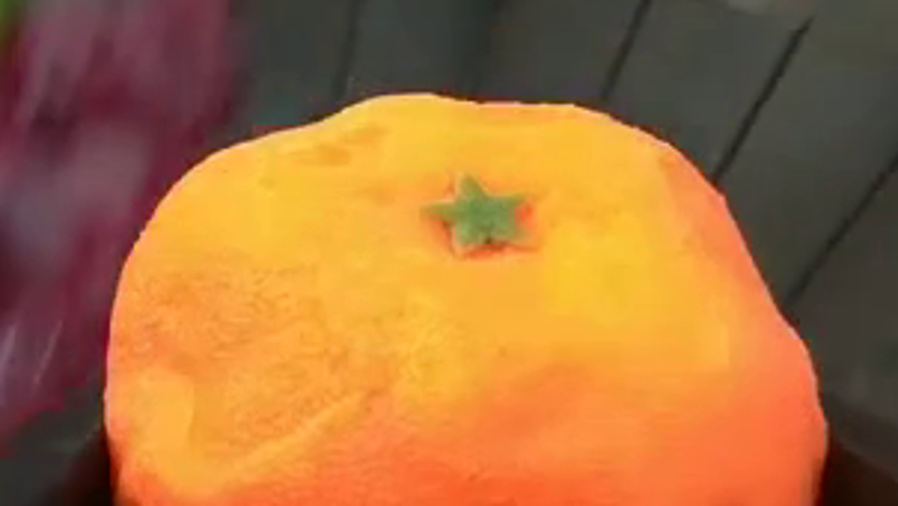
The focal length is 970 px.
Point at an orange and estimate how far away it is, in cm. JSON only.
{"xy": [468, 427], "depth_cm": 7.1}
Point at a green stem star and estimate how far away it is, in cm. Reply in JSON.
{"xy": [483, 215], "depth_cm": 8.4}
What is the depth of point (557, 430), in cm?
7.1
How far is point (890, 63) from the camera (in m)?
0.35
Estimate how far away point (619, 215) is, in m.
0.08
